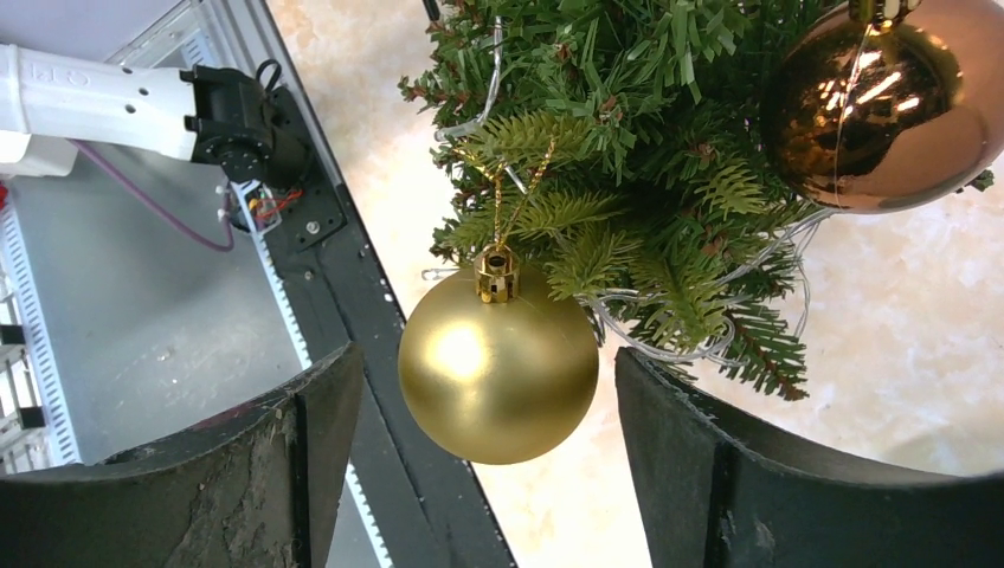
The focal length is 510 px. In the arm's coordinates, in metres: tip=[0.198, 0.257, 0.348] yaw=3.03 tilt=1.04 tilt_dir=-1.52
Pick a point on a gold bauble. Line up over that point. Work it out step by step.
Gold bauble: pixel (496, 355)
Spot straight below the gripper: (488, 357)
Error right in the image ≈ 0.008 m
Error up in the image ≈ 0.000 m
Image right, in the arm's axes = (cos(yaw), sin(yaw)) = (cos(3.03), sin(3.03)) = (-0.994, 0.111)
Image up, in the arm's axes = (-sin(yaw), cos(yaw)) = (-0.111, -0.994)
Move = error right × image right + error up × image up = 0.008 × (-0.994, 0.111) + 0.000 × (-0.111, -0.994) = (-0.008, 0.001) m
Target = tip + move = (0.198, 0.257) + (-0.008, 0.001) = (0.190, 0.258) m
Length of the move = √((-0.008)² + 0.001²) = 0.008 m
Lined up before the move (within 0.02 m)? 0.008 < 0.02, so yes
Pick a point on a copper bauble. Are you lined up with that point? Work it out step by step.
Copper bauble: pixel (883, 109)
Spot straight below the gripper: (488, 357)
Error right in the image ≈ 0.087 m
Error up in the image ≈ 0.044 m
Image right, in the arm's axes = (cos(yaw), sin(yaw)) = (cos(3.03), sin(3.03)) = (-0.994, 0.111)
Image up, in the arm's axes = (-sin(yaw), cos(yaw)) = (-0.111, -0.994)
Move = error right × image right + error up × image up = 0.087 × (-0.994, 0.111) + 0.044 × (-0.111, -0.994) = (-0.091, -0.034) m
Target = tip + move = (0.198, 0.257) + (-0.091, -0.034) = (0.107, 0.223) m
Length of the move = √((-0.091)² + (-0.034)²) = 0.097 m
Lined up (within 0.02 m)? 0.097 ≥ 0.02, so no
